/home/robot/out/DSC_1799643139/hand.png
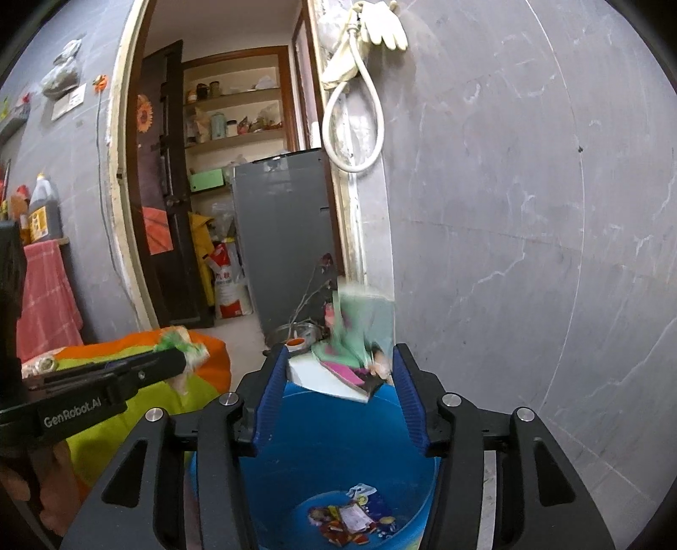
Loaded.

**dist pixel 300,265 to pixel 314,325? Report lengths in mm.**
275 millimetres.

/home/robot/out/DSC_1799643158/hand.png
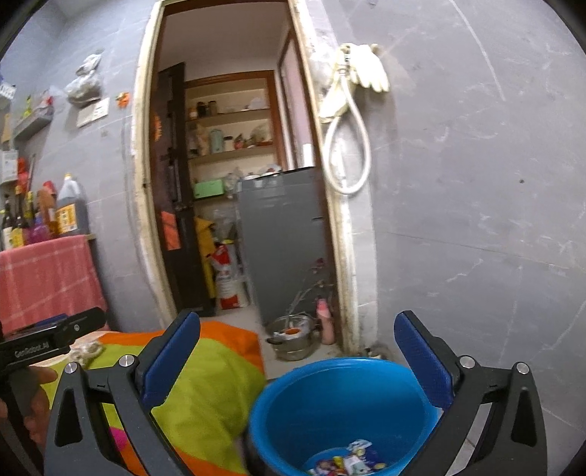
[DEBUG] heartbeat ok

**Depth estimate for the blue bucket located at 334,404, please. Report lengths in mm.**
373 millimetres.

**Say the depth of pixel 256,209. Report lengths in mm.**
1149 millimetres.

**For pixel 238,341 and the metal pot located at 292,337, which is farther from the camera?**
The metal pot located at 292,337.

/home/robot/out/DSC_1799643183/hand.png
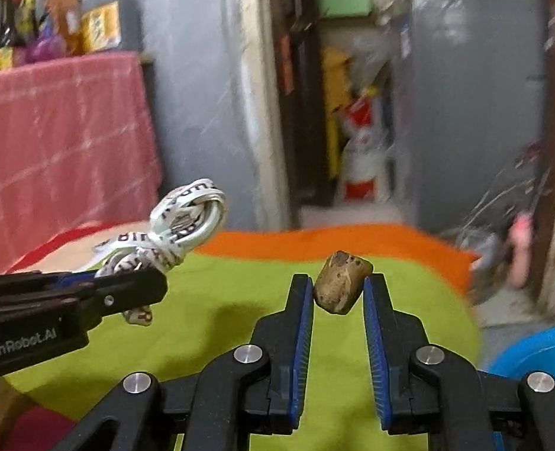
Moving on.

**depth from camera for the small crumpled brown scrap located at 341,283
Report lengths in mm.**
121 millimetres.

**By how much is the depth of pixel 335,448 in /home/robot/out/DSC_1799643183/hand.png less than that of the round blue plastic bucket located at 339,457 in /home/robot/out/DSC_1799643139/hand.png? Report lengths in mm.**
212 millimetres.

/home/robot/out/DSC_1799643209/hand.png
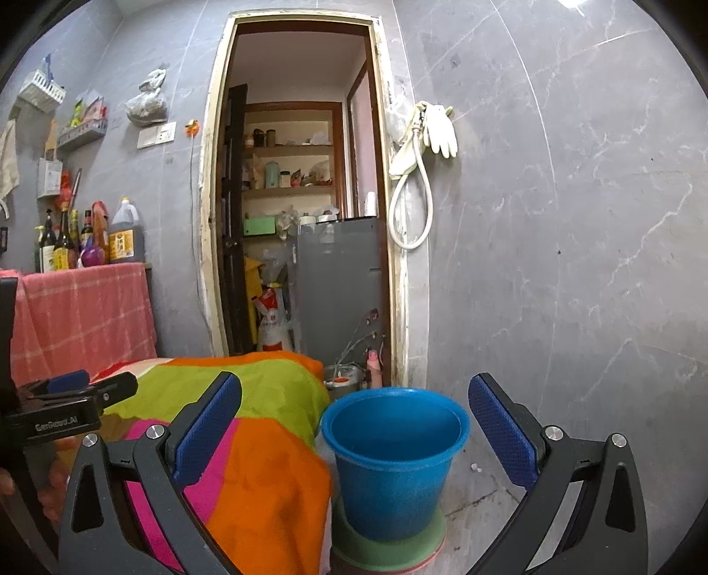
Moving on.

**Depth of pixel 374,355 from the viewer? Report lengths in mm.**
1286 millimetres.

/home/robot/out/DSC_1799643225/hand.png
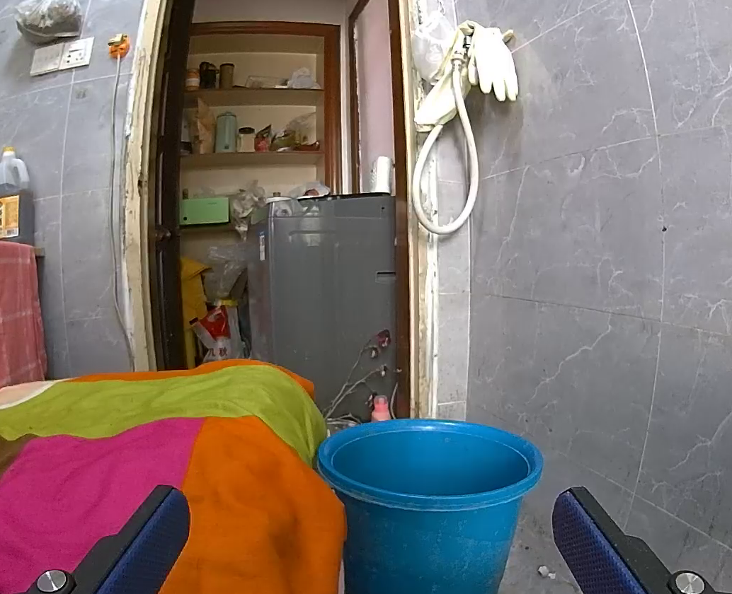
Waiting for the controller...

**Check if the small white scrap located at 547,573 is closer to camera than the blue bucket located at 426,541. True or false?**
False.

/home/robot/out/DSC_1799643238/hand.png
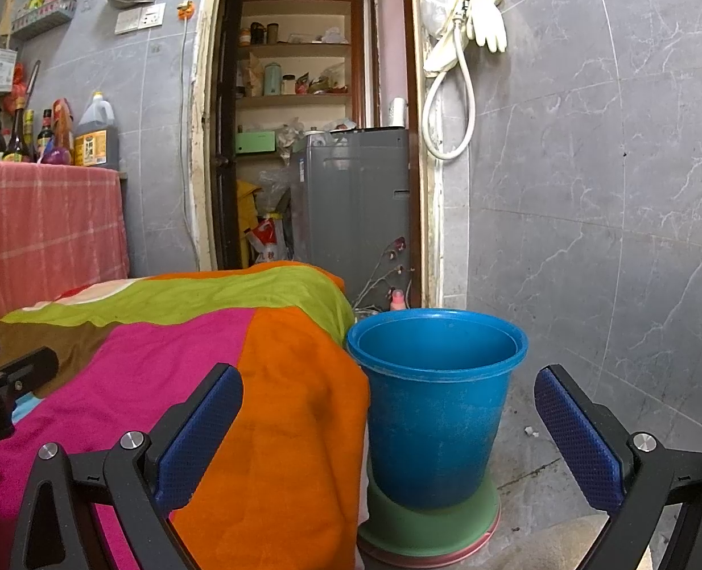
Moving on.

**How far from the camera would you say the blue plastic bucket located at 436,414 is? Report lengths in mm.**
411 millimetres.

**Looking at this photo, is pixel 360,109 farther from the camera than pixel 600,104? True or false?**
True.

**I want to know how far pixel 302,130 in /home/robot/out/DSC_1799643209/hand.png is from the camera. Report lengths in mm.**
2095 millimetres.

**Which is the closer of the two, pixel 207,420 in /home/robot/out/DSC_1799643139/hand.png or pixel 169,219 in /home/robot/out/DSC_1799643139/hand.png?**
Pixel 207,420 in /home/robot/out/DSC_1799643139/hand.png.

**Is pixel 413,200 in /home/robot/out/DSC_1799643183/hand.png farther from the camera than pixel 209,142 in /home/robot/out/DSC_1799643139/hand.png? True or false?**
False.

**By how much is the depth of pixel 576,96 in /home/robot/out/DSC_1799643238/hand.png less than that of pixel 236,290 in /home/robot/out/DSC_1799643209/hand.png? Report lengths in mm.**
1107 millimetres.

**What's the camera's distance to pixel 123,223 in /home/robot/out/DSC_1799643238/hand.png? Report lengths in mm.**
805 millimetres.

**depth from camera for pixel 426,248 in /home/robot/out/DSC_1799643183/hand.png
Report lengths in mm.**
322 millimetres.

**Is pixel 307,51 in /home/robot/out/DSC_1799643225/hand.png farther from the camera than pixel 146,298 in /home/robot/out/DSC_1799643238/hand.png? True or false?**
True.

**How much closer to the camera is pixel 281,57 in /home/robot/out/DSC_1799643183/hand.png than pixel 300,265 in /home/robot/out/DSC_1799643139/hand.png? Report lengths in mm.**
364 millimetres.

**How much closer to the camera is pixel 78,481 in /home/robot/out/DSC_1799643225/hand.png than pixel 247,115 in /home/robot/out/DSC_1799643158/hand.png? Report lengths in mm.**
1694 millimetres.

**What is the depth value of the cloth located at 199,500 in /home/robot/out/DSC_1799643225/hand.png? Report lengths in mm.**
246 millimetres.

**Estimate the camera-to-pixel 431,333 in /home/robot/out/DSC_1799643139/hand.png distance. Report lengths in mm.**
687 millimetres.

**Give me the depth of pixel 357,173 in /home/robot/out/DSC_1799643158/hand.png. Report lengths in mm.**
830 millimetres.

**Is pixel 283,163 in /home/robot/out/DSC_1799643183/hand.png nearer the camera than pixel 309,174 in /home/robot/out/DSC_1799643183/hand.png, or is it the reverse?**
Pixel 283,163 in /home/robot/out/DSC_1799643183/hand.png.

